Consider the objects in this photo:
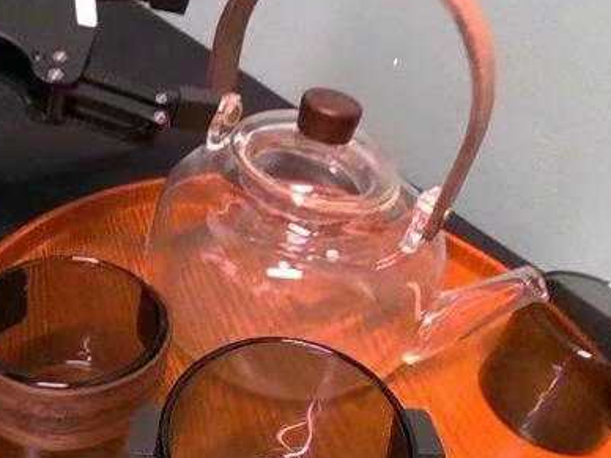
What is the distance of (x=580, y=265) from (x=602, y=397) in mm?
173

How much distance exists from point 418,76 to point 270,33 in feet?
0.590

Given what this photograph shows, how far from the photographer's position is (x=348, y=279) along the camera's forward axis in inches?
10.06

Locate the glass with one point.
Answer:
(285, 447)

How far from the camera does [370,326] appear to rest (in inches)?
10.41

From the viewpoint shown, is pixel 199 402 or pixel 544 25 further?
pixel 544 25

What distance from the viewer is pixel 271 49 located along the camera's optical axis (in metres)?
0.608

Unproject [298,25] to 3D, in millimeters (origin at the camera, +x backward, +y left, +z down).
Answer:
(-575, 7, -187)

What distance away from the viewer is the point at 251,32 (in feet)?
2.048

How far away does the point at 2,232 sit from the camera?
33.5cm

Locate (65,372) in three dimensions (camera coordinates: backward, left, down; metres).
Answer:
(-0.253, 0.101, 0.061)

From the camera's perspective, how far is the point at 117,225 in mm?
360

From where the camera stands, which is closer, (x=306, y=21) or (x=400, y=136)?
(x=400, y=136)

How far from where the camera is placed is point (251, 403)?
0.192 metres

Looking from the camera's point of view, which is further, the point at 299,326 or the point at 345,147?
the point at 345,147

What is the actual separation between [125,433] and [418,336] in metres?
0.134

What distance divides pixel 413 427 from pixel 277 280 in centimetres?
9.6

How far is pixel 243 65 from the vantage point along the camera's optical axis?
64.2 cm
